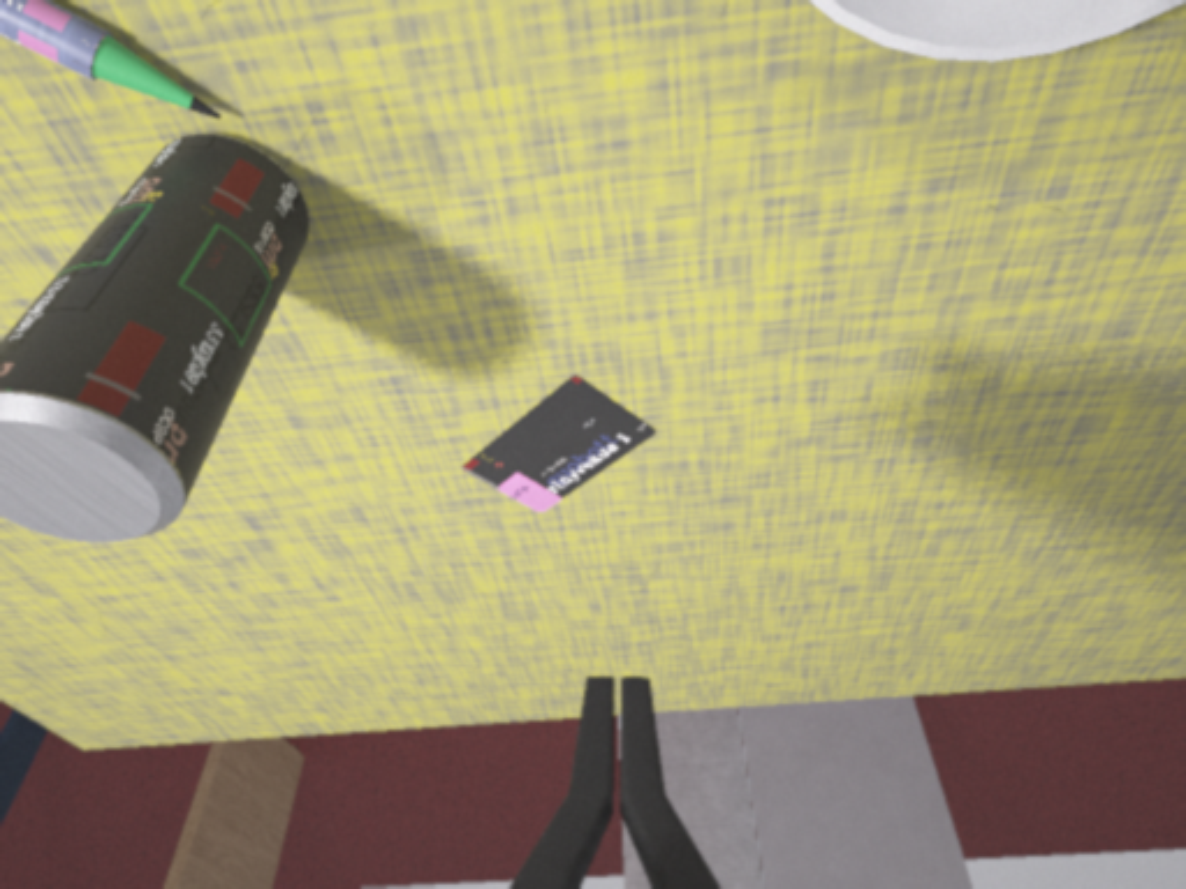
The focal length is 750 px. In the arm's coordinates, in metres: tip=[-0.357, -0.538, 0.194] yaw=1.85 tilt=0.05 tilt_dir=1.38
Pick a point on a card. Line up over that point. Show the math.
Card: pixel (559, 445)
Where the gripper would land: (598, 168)
Error right in the image ≈ -0.022 m
Error up in the image ≈ -0.141 m
Image right, in the arm's axes = (cos(yaw), sin(yaw)) = (cos(1.85), sin(1.85)) = (-0.276, 0.961)
Image up, in the arm's axes = (-sin(yaw), cos(yaw)) = (-0.961, -0.276)
Move = error right · image right + error up · image up = -0.022 · (-0.276, 0.961) + (-0.141) · (-0.961, -0.276) = (0.142, 0.018) m
New position = tip + move = (-0.357, -0.538) + (0.142, 0.018) = (-0.215, -0.520) m
Distance to move = √(0.142² + 0.018²) = 0.143 m
Lined up to begin with (within 0.02 m)? 0.143 ≥ 0.02, so no
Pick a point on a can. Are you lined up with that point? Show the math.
Can: pixel (144, 343)
Where the gripper would land: (598, 168)
Error right in the image ≈ -0.112 m
Error up in the image ≈ 0.010 m, ignoring height (the point only appears below the landing spot because of the viewpoint)
Image right, in the arm's axes = (cos(yaw), sin(yaw)) = (cos(1.85), sin(1.85)) = (-0.276, 0.961)
Image up, in the arm's axes = (-sin(yaw), cos(yaw)) = (-0.961, -0.276)
Move = error right · image right + error up · image up = -0.112 · (-0.276, 0.961) + 0.010 · (-0.961, -0.276) = (0.021, -0.110) m
New position = tip + move = (-0.357, -0.538) + (0.021, -0.110) = (-0.336, -0.648) m
Distance to move = √(0.021² + (-0.110)²) = 0.112 m
Lined up (within 0.02 m)? 0.112 ≥ 0.02, so no
